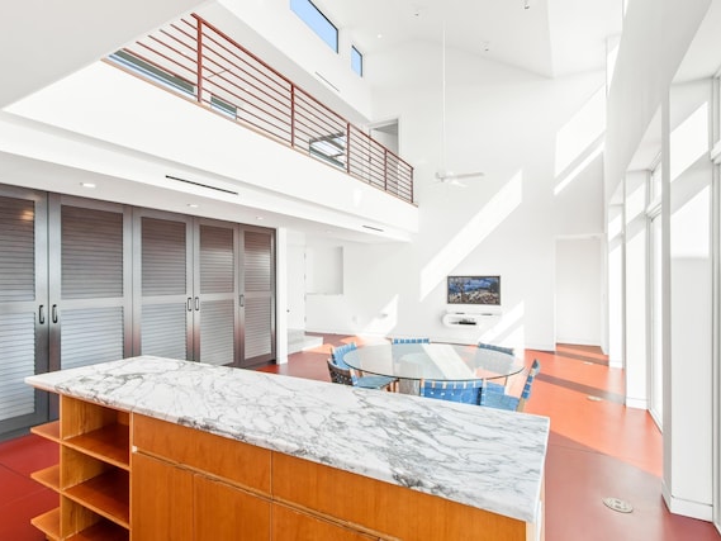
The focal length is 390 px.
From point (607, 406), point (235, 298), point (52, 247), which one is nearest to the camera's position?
point (52, 247)

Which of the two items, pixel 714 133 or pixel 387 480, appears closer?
pixel 387 480

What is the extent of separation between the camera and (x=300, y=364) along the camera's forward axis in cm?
671

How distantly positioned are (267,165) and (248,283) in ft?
8.02

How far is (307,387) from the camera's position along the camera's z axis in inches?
74.5

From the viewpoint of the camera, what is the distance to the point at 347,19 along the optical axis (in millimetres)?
8508

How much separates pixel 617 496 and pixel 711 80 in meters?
2.80

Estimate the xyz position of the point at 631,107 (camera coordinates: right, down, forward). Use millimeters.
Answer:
(2881, -1736, 4162)

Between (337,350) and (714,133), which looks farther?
(337,350)

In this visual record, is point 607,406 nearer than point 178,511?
No

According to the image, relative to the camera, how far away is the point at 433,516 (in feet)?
3.41

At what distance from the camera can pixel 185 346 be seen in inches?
208

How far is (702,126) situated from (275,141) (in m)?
3.80

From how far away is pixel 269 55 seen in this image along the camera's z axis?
6902 mm

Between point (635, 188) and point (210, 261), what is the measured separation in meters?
5.57

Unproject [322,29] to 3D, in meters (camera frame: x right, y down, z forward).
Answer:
(-0.81, -5.09, 8.22)

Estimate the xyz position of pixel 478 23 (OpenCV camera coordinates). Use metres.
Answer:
(2.28, -4.78, 7.55)

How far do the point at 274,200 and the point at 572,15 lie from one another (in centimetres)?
564

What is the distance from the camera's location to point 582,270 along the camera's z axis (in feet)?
27.6

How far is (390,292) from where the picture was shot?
9553 millimetres

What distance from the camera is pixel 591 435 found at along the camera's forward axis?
149 inches

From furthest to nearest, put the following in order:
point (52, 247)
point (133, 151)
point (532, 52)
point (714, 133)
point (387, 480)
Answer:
point (532, 52)
point (52, 247)
point (133, 151)
point (714, 133)
point (387, 480)

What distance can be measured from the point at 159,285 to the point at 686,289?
17.1 ft
